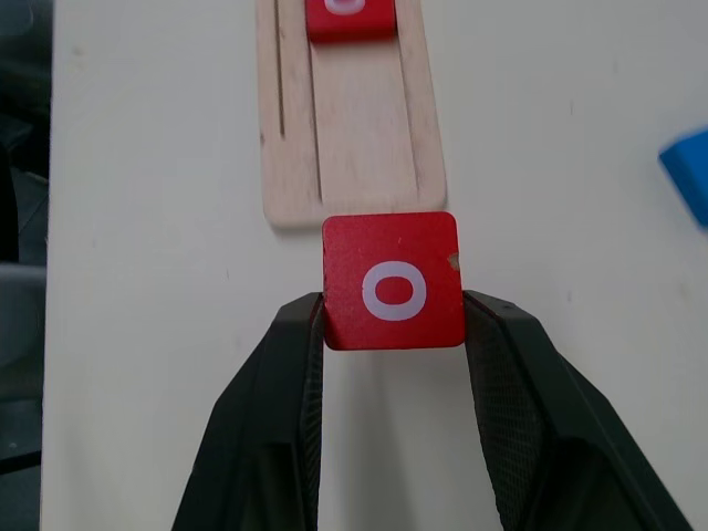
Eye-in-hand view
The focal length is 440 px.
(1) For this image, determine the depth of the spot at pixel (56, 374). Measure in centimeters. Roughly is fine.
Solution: Maybe 15 cm.
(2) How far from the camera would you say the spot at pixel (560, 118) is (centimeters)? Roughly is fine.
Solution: Close to 17 cm.
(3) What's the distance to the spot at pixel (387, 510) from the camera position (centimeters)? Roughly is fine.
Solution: I'd say 14 cm.
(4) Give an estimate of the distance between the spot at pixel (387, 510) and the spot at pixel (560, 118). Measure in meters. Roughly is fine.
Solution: approx 0.15 m
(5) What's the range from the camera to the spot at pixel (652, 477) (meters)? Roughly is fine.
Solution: It's 0.06 m away.
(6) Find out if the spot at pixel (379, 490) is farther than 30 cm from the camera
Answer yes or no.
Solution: no
